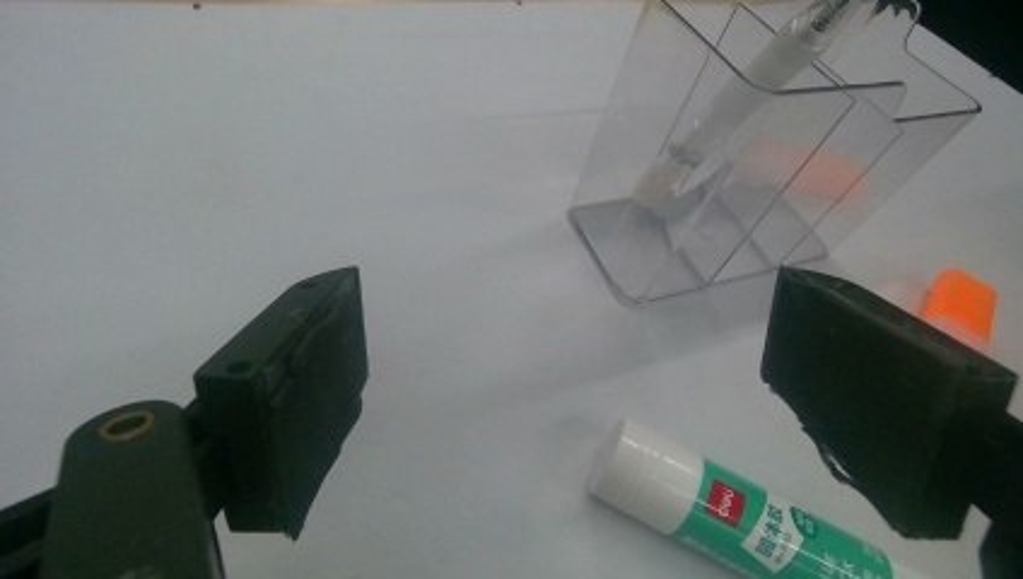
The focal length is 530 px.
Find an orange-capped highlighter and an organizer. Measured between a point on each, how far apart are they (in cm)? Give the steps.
Orange-capped highlighter: pixel (961, 305), depth ≈ 23.3 cm
Organizer: pixel (840, 136), depth ≈ 16.7 cm
Gap across the image ≈ 11.1 cm
Depth gap = 23.3 − 16.7 = 6.6 cm
Straight-line distance = √(gap across the image² + depth gap²) = √(11.1² + 6.6²) = 12.9 cm
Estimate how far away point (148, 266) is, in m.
0.19
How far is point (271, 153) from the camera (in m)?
0.23
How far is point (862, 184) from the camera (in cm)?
20.5
